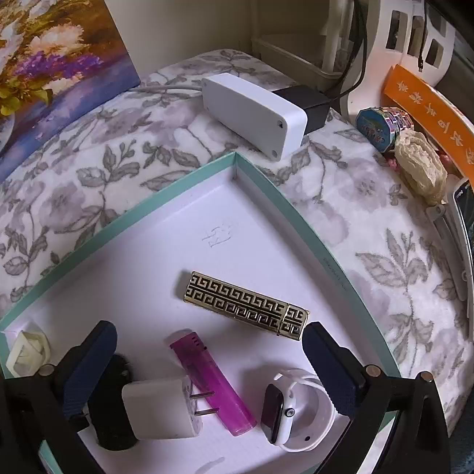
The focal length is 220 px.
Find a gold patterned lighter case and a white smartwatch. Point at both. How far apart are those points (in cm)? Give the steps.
Gold patterned lighter case: at (281, 318), depth ≈ 12.9 cm
White smartwatch: at (299, 414), depth ≈ 12.0 cm
Offset in the image plane ≈ 7.6 cm
Depth offset = 12.9 − 12.0 = 0.9 cm
Distance = √(offset in the image plane² + depth offset²) = √(7.6² + 0.9²) = 7.7 cm
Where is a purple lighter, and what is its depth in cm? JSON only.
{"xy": [204, 372], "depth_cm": 13.0}
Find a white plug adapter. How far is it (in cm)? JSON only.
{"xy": [271, 122], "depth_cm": 15.3}
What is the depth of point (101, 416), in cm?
10.7
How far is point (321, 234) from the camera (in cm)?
15.9
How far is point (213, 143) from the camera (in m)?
0.200
